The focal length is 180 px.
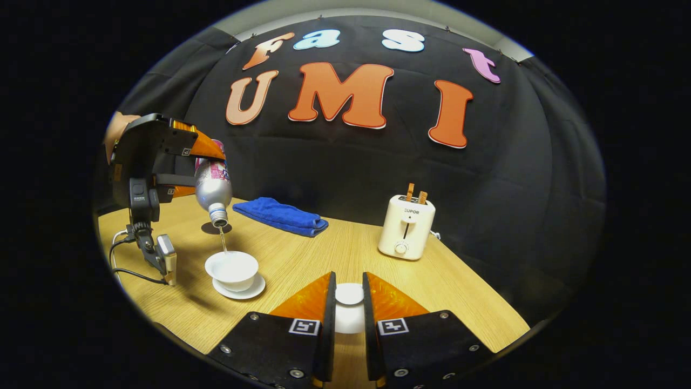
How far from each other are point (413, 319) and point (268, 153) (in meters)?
0.739

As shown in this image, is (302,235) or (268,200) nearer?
(302,235)

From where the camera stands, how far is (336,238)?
0.530 m

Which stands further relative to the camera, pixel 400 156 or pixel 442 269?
pixel 400 156

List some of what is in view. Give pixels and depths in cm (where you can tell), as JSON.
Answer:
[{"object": "bottle", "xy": [212, 186], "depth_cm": 21.2}, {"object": "table", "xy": [334, 254], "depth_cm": 42.0}, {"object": "uncovered teacup", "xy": [231, 268], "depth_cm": 20.0}, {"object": "cable", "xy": [130, 272]}]

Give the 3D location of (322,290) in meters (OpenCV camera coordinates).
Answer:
(-0.019, 0.079, 0.114)

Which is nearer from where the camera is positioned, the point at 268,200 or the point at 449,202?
the point at 449,202

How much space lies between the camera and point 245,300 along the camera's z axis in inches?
7.39

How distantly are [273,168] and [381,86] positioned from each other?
55.4 centimetres

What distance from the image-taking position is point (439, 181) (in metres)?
0.547

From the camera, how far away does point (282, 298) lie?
8.67 inches

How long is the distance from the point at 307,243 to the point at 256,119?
614mm

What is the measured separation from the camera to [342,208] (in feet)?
2.203

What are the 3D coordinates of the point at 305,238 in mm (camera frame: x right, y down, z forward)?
(-123, 133, 492)

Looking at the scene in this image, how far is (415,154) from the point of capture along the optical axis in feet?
1.775

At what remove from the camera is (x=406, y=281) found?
31.5 cm

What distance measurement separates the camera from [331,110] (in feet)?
1.807

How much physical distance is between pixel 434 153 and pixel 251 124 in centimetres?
74.5
